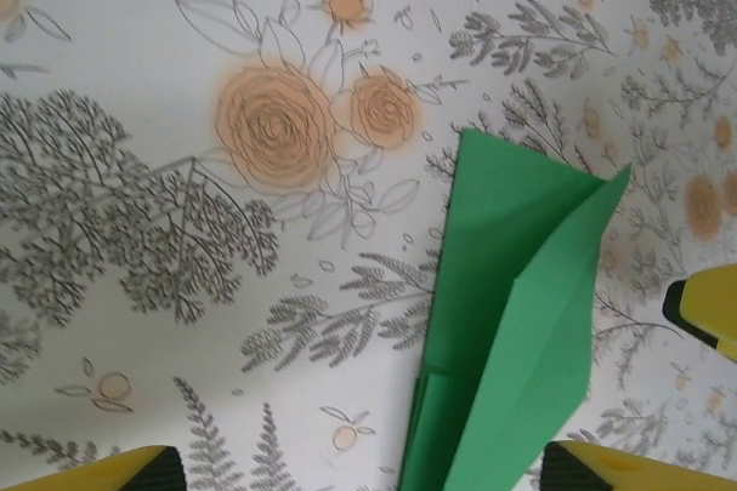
tool-frame up/down offset to the floral cloth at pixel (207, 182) (cm; use signs: + is down): -4.0
the floral cloth lateral side relative to the gripper: left
the green paper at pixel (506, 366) distance (gripper tips) (cm): 8.8
fingertip advance needed to reach the floral cloth (cm): 7.0
